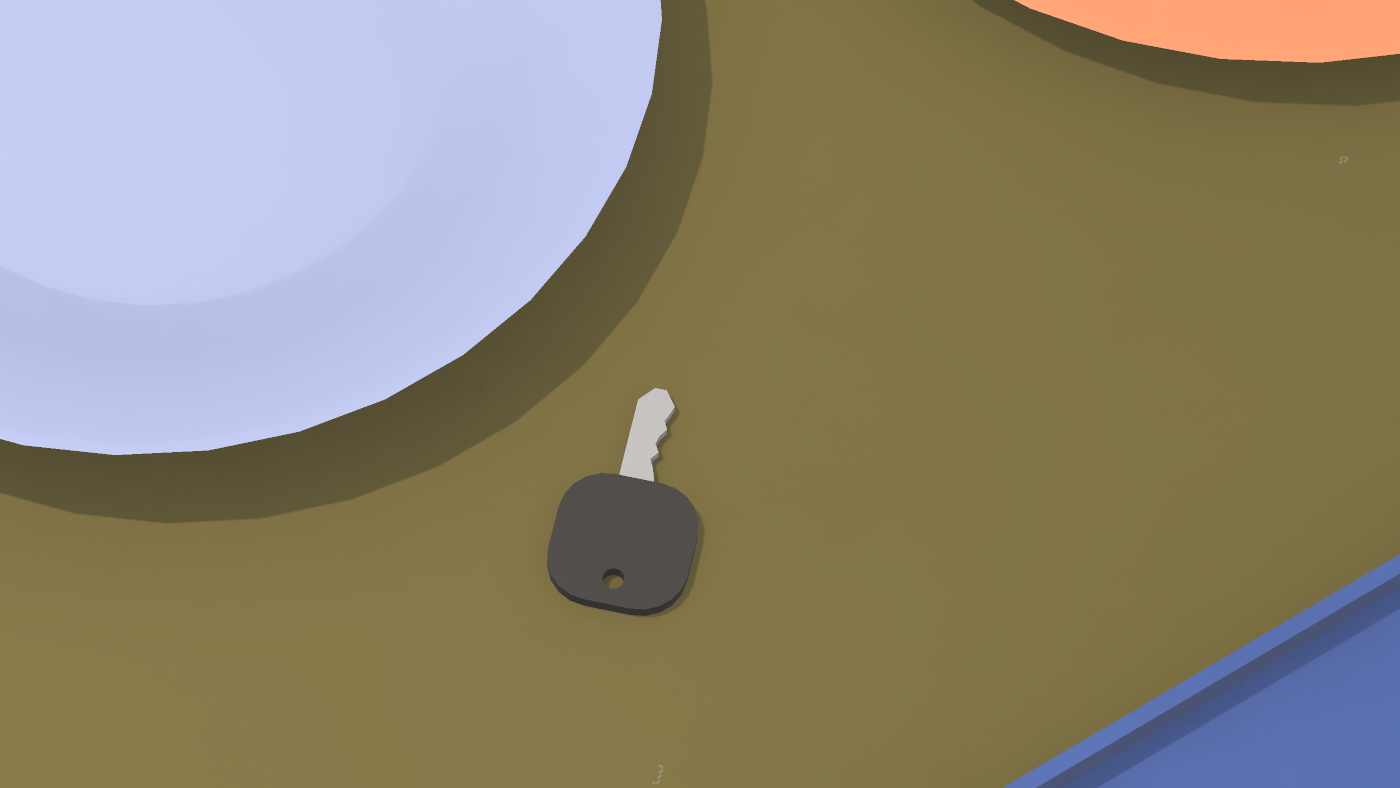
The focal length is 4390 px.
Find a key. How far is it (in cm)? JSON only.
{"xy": [626, 527], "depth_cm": 80.0}
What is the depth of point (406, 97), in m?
0.840
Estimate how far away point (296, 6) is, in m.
0.849
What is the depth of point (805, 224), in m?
0.833
